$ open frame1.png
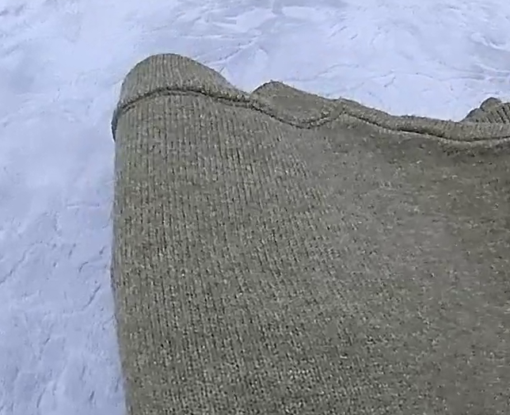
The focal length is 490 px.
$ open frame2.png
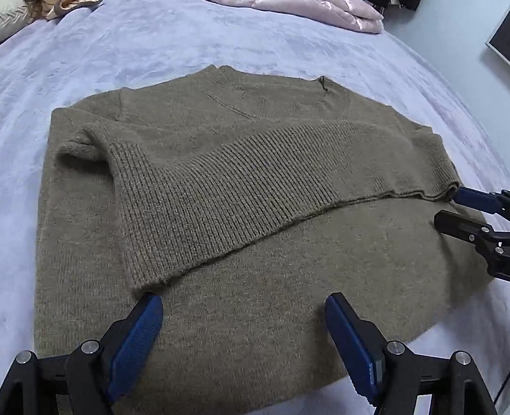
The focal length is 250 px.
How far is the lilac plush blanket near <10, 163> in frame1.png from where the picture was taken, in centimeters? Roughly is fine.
21 cm
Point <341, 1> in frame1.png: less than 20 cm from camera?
no
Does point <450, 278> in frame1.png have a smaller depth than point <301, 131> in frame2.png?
yes
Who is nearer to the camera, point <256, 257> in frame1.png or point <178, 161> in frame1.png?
point <256, 257> in frame1.png
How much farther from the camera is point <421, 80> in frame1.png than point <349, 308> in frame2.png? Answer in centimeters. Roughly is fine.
15 cm
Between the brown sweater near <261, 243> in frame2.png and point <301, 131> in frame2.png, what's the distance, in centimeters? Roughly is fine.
9 cm
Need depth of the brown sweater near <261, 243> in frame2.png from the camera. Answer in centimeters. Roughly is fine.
14 cm
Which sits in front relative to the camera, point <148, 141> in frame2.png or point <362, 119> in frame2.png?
point <148, 141> in frame2.png
